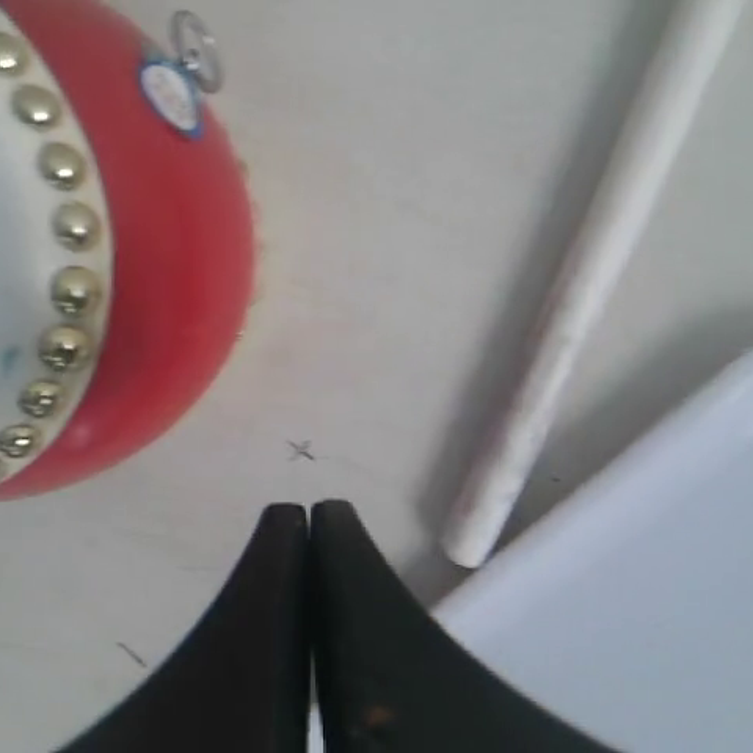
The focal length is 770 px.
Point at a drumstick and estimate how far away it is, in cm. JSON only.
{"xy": [700, 27], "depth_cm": 19.6}
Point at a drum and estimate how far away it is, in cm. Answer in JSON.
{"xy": [24, 242], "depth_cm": 14.8}
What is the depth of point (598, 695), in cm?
22.5
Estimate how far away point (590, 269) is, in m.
0.212
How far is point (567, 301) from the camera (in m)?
0.215
